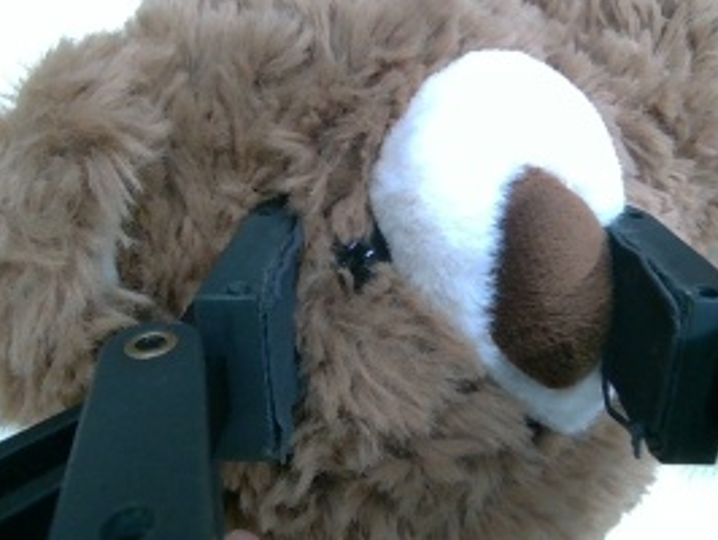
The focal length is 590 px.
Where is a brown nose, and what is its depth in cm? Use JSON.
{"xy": [554, 265], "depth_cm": 9.5}
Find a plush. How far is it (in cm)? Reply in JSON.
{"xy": [495, 68], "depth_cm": 11.3}
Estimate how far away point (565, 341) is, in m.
0.095
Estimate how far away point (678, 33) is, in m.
0.156
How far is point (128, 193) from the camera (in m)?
0.120
